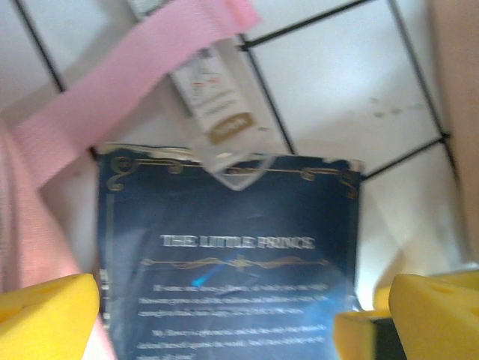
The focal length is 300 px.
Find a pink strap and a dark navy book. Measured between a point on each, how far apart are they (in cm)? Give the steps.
Pink strap: pixel (54, 136), depth ~ 14.8 cm
Dark navy book: pixel (217, 273), depth ~ 15.6 cm
Difference across the image ~ 10.8 cm
Depth difference = 15.6 - 14.8 = 0.8 cm
Distance = sqrt(difference across the image**2 + depth difference**2) = sqrt(10.8**2 + 0.8**2) = 10.8 cm
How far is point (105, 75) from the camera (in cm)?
15.0
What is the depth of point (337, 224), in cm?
17.0
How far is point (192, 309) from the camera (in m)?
0.154
